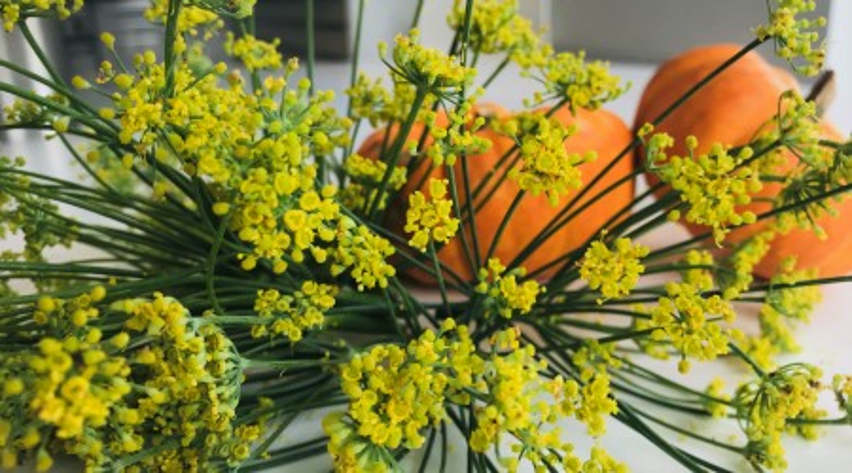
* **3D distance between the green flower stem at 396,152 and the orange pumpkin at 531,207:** 13.8cm
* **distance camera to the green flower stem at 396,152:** 43.6cm
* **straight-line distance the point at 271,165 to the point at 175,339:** 5.3cm
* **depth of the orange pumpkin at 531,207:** 56.2cm
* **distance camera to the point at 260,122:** 36.4cm
